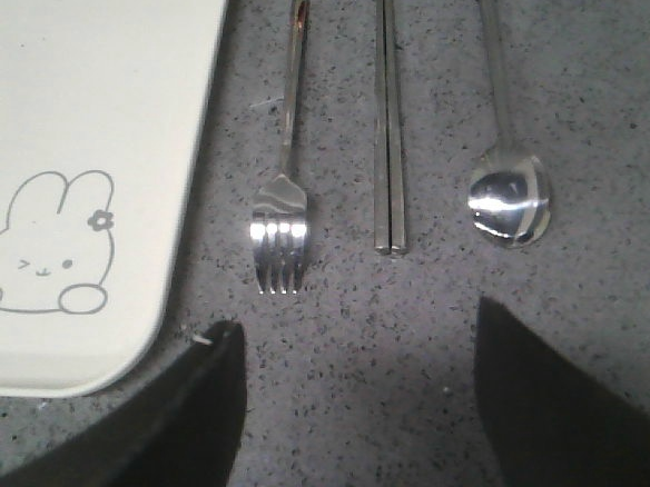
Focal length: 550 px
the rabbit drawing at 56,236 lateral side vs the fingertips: left
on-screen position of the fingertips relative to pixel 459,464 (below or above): above
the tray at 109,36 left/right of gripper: left
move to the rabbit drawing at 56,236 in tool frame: left by 13.8 centimeters / down by 2.9 centimeters / forward by 13.1 centimeters
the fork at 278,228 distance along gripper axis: 12.2 centimeters
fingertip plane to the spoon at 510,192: 14.0 centimeters
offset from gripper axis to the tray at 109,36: left by 14.1 centimeters / up by 5.2 centimeters
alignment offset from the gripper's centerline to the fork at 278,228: left by 3.6 centimeters / down by 2.2 centimeters
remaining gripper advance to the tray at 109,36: 22.5 centimeters
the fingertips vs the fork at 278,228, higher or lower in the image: lower
